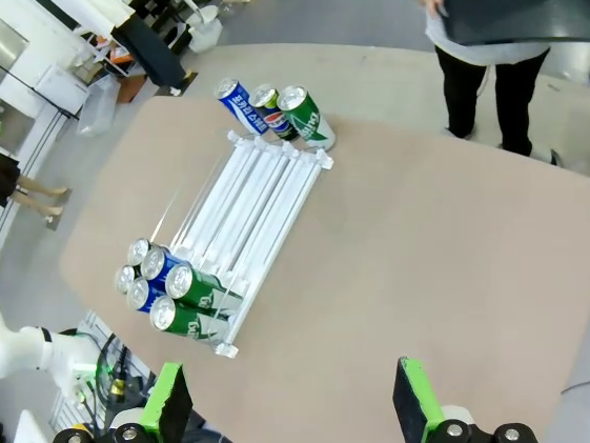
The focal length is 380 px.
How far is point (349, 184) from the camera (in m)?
0.630
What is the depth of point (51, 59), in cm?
317.9
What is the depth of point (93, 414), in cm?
87.5
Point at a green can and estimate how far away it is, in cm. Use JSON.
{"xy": [296, 102], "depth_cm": 56.7}
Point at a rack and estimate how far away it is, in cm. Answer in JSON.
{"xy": [230, 236], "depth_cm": 69.6}
